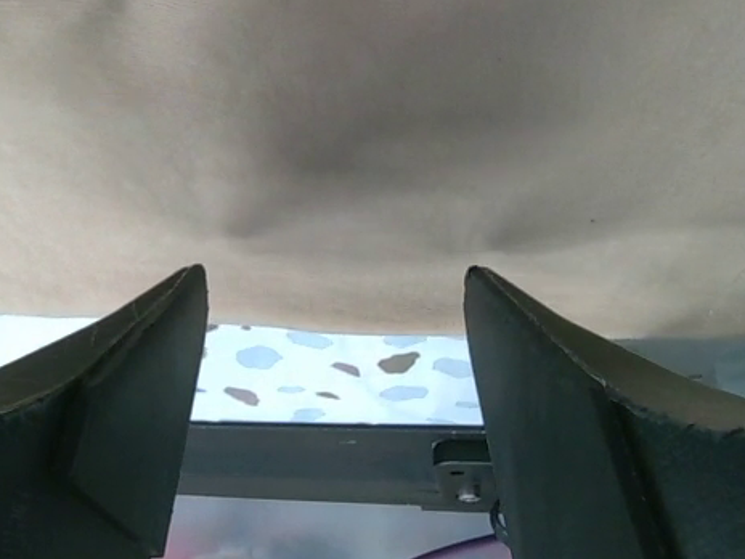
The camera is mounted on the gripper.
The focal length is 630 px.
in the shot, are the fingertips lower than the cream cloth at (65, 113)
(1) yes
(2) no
(1) yes
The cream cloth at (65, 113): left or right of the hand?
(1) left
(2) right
(1) left
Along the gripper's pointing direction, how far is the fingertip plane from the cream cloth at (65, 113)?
1.7 cm
